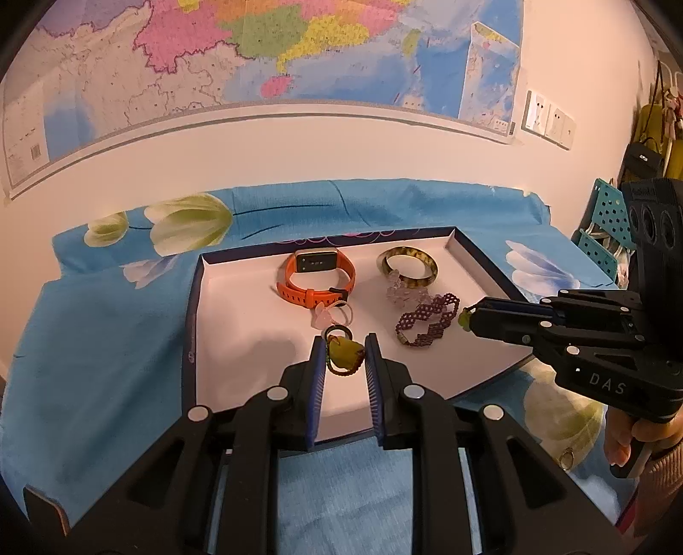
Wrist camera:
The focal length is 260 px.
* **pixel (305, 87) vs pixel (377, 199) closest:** Pixel (305, 87)
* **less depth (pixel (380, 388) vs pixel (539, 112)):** Pixel (380, 388)
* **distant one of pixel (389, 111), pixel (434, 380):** Pixel (389, 111)
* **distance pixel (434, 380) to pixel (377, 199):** 26.0 centimetres
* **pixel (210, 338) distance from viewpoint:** 18.9 centimetres
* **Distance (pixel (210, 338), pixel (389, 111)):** 34.4 centimetres
